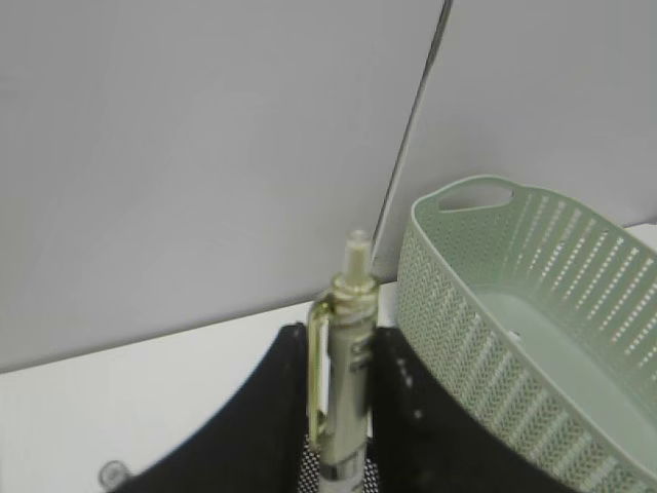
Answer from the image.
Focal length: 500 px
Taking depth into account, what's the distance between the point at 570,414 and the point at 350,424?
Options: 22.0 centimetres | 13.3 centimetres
13.3 centimetres
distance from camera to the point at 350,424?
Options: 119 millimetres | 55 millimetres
119 millimetres
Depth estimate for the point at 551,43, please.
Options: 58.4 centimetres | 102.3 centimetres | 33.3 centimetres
33.3 centimetres
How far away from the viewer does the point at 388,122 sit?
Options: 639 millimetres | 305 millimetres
305 millimetres
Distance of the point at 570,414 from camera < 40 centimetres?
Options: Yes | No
Yes
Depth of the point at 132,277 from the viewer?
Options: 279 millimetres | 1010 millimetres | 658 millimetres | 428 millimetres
279 millimetres
